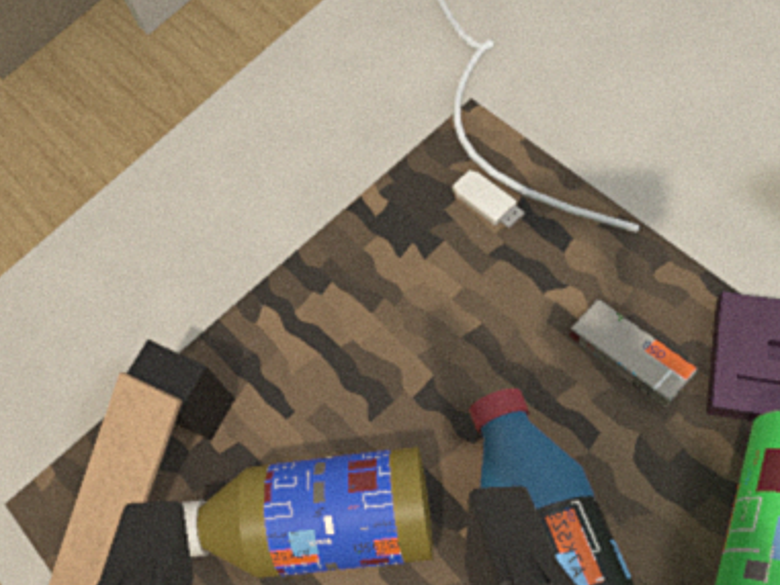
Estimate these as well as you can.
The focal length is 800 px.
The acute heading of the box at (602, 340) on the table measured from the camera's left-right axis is 43°.
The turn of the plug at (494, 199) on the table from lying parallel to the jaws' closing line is 50°.
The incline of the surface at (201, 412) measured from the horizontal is 90°.
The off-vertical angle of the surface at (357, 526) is 62°.
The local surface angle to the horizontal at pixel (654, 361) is 0°.
